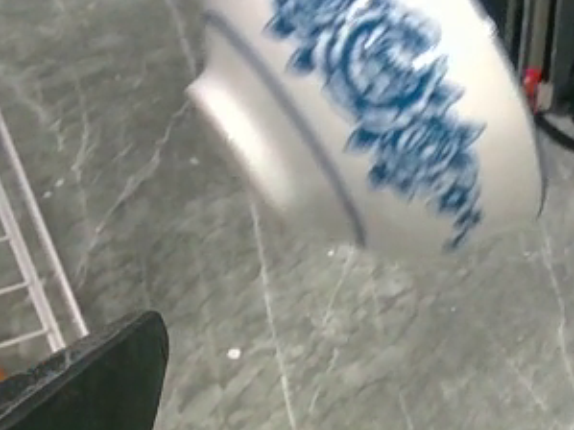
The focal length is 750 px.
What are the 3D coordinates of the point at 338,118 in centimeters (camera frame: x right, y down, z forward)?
(1.2, -2.2, 16.9)

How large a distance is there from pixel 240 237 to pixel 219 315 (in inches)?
2.18

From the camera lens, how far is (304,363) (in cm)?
46.9

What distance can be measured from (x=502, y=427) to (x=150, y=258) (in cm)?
25.6

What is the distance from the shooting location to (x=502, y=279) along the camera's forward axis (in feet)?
1.779

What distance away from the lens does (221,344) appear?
0.458 meters

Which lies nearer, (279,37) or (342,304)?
(279,37)

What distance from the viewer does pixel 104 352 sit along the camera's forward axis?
12.9 centimetres

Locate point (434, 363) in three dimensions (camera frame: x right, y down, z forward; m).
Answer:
(0.100, 0.100, 0.496)

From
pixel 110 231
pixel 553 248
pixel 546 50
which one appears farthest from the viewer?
pixel 553 248

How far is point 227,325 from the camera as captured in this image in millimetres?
464

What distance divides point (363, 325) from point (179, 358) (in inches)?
4.81

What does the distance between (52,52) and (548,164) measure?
0.385 metres

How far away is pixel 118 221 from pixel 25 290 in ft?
0.220

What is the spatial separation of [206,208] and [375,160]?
331 millimetres

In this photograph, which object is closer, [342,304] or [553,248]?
[342,304]

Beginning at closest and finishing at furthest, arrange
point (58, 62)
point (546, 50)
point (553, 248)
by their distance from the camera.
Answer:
1. point (546, 50)
2. point (58, 62)
3. point (553, 248)

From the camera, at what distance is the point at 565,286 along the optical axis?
559 mm

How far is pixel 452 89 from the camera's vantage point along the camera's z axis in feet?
0.521

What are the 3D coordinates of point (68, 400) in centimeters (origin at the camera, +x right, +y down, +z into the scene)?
(-3.2, 2.7, 11.4)

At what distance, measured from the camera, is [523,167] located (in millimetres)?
170

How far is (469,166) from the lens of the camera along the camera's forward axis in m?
0.168
